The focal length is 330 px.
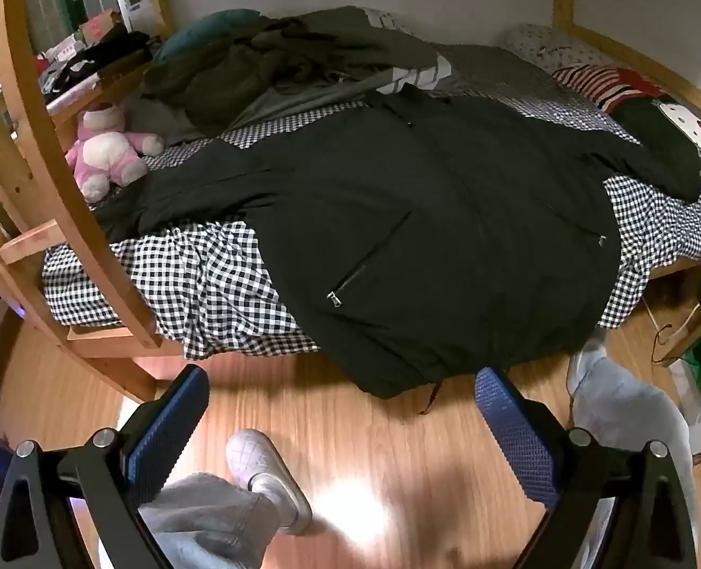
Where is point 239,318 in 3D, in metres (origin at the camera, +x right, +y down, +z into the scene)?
(-0.166, 0.051, 0.468)

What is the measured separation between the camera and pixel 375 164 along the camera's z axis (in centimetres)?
49.2

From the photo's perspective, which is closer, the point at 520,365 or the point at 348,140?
the point at 348,140

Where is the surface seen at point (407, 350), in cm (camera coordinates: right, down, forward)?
(7.8, 9.1, 44.1)

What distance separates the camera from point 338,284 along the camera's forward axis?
1.409ft

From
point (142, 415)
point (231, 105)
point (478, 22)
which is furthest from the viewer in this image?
point (478, 22)

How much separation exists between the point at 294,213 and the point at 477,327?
300 millimetres

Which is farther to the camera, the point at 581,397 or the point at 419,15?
the point at 419,15

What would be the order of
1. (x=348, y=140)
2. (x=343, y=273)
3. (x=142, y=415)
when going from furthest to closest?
1. (x=348, y=140)
2. (x=343, y=273)
3. (x=142, y=415)

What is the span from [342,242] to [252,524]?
42.9cm

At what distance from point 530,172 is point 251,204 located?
0.447 meters

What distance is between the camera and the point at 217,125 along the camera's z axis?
2.334ft

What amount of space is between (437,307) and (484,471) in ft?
1.625

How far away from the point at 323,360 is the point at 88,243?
0.648 metres

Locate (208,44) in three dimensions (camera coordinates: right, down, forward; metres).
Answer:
(-0.434, -0.740, 0.741)

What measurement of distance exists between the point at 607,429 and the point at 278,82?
40.23 inches

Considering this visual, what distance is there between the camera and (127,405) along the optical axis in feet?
2.650

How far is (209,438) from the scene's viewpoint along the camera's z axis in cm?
73.9

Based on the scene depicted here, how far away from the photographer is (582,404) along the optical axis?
1.888 ft

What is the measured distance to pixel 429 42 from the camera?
118.7cm

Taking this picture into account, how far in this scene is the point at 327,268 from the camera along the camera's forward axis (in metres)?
0.430

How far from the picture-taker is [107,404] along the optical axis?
2.645 ft

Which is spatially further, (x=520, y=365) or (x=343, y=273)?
(x=520, y=365)
